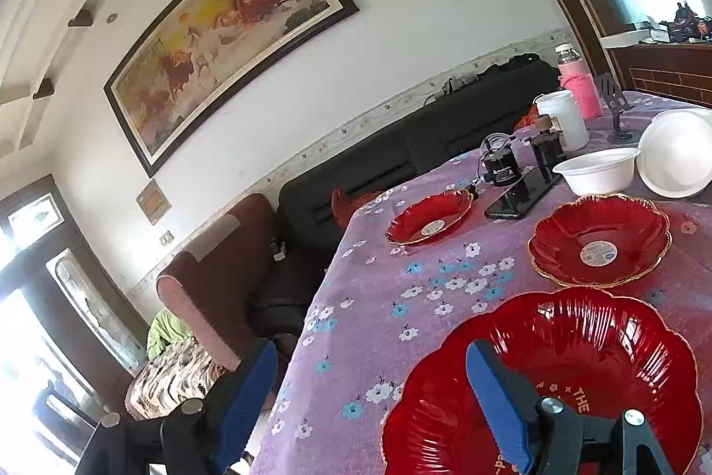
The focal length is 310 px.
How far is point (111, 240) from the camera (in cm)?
223.2
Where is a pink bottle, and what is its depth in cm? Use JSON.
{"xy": [575, 77], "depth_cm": 49.5}
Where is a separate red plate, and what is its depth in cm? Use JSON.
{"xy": [595, 350], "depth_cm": 17.6}
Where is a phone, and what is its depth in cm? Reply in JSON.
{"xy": [514, 204], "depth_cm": 42.1}
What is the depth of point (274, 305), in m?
1.37
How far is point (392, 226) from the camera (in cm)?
54.8
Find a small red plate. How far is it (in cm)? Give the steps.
Pixel: (436, 216)
Opposite edges: (387, 239), (472, 197)
Span in pixels = √((472 - 387)² + (239 - 197)²) = 95 px
Actual span ≈ 16.1 cm
Depth = focal length × actual span / span in pixels = 310 × 16.1 / 95 = 52.5 cm
